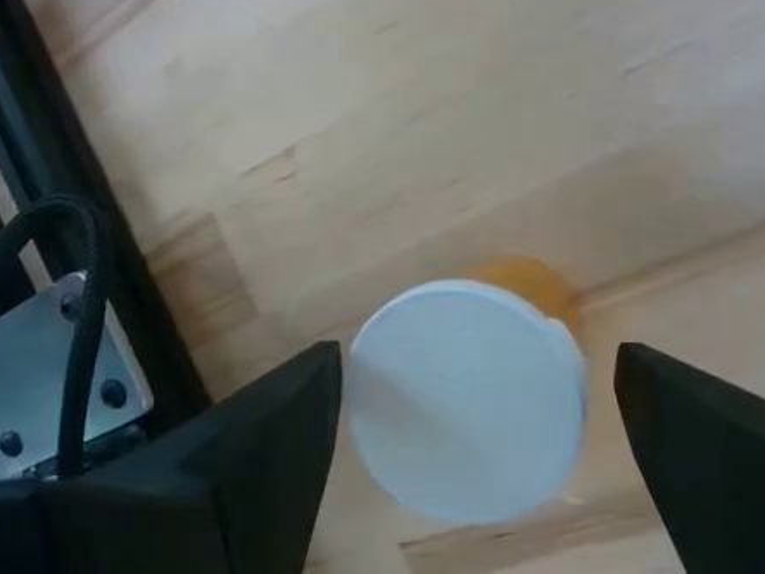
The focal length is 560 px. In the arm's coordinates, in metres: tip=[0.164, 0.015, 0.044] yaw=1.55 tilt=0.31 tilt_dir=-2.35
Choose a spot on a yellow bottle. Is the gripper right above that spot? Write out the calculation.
Yellow bottle: at (467, 396)
Spot straight below the gripper: (481, 365)
Offset right in the image ≈ -0.001 m
Offset up in the image ≈ -0.002 m
Image right, in the arm's axes = (cos(yaw), sin(yaw)) = (cos(1.55), sin(1.55)) = (0.021, 1.000)
Image up, in the arm's axes = (-sin(yaw), cos(yaw)) = (-1.000, 0.021)
Move = offset right × image right + offset up × image up = -0.001 × (0.021, 1.000) + (-0.002) × (-1.000, 0.021) = (0.002, -0.001) m
Goal = tip + move = (0.164, 0.015) + (0.002, -0.001) = (0.166, 0.014) m
Distance to move = √(0.002² + (-0.001)²) = 0.002 m
Lined up (within 0.02 m)? 0.002 < 0.02, so yes
